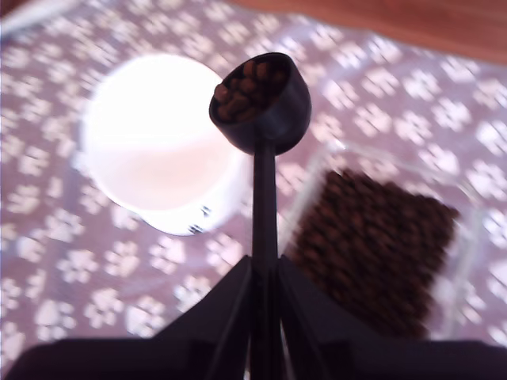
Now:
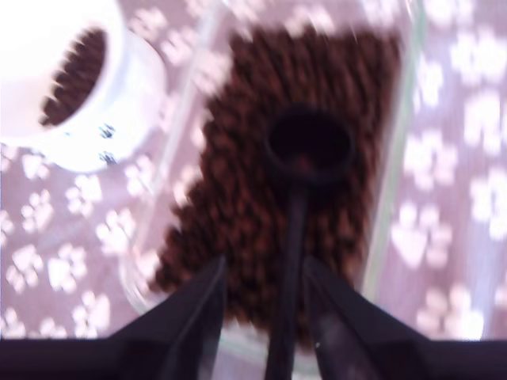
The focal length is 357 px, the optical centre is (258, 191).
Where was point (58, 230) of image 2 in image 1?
[139, 281]
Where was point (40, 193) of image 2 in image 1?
[125, 242]
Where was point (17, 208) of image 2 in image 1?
[101, 251]
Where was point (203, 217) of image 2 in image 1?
hidden
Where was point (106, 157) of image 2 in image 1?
[193, 228]
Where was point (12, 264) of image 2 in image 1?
[90, 302]
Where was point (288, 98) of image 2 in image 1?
[365, 234]
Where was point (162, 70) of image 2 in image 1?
[250, 164]
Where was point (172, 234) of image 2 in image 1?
hidden
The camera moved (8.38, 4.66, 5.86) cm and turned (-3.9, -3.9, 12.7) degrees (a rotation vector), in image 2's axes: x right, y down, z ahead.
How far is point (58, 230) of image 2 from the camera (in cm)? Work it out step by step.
Same point in image 1: (139, 281)
Lens distortion: small
Corrected for the turn = (139, 281) rotated by (3.9, 3.9, -12.7) degrees = (186, 275)
Shift in x = 186 − 58 = 128 px
Pixels from centre = 186 − 258 = -72 px
Depth = (focal length × move right − pixels from centre × move ahead) ÷ shift = (357 × 8.38 − (-72) × 5.86) ÷ 128 = (2991.66 − (-421.92)) ÷ 128 = 3413.58 ÷ 128 = 26.7 cm
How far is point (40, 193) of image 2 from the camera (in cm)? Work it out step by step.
Same point in image 1: (125, 242)
Lens distortion: small
Corrected for the turn = (125, 242) rotated by (3.9, 3.9, -12.7) degrees = (164, 241)
Shift in x = 164 − 40 = 124 px
Pixels from centre = 164 − 258 = -94 px
Depth = (focal length × move right − pixels from centre × move ahead) ÷ shift = (357 × 8.38 − (-94) × 5.86) ÷ 124 = (2991.66 − (-550.84)) ÷ 124 = 3542.5 ÷ 124 = 28.6 cm
